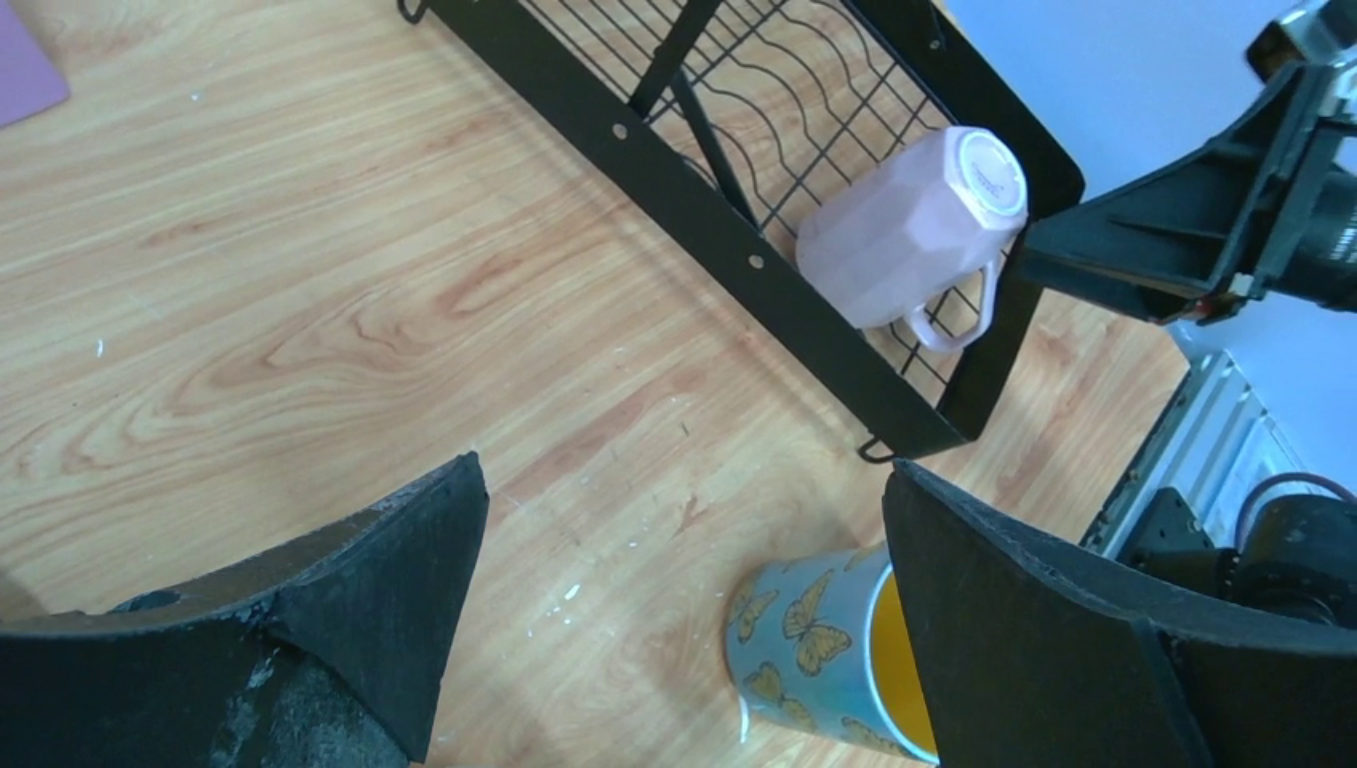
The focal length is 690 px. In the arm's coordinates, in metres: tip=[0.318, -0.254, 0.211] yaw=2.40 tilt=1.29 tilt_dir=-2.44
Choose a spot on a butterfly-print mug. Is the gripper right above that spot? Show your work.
Butterfly-print mug: pixel (816, 639)
Going straight down, the gripper lands at: (507, 569)
Offset right in the picture: about 0.113 m
Offset up in the picture: about -0.030 m
Picture right, in the arm's axes = (cos(yaw), sin(yaw)) = (cos(2.40), sin(2.40)) = (-0.737, 0.675)
Picture up, in the arm's axes = (-sin(yaw), cos(yaw)) = (-0.675, -0.737)
Move = offset right * picture right + offset up * picture up = 0.113 * (-0.737, 0.675) + (-0.030) * (-0.675, -0.737) = (-0.063, 0.098) m
New position = tip + move = (0.318, -0.254) + (-0.063, 0.098) = (0.255, -0.156) m
Length of the move = sqrt((-0.063)^2 + 0.098^2) = 0.117 m
Lined up (within 0.02 m)? 0.117 >= 0.02, so no
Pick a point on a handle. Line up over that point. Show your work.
Handle: pixel (940, 343)
Going straight down, the gripper lands at: (507, 569)
Offset right in the picture: about 0.243 m
Offset up in the picture: about 0.146 m
Picture right, in the arm's axes = (cos(yaw), sin(yaw)) = (cos(2.40), sin(2.40)) = (-0.737, 0.675)
Picture up, in the arm's axes = (-sin(yaw), cos(yaw)) = (-0.675, -0.737)
Move = offset right * picture right + offset up * picture up = 0.243 * (-0.737, 0.675) + 0.146 * (-0.675, -0.737) = (-0.278, 0.056) m
New position = tip + move = (0.318, -0.254) + (-0.278, 0.056) = (0.040, -0.198) m
Length of the move = sqrt((-0.278)^2 + 0.056^2) = 0.284 m
Lined up to begin with (within 0.02 m)? 0.284 >= 0.02, so no
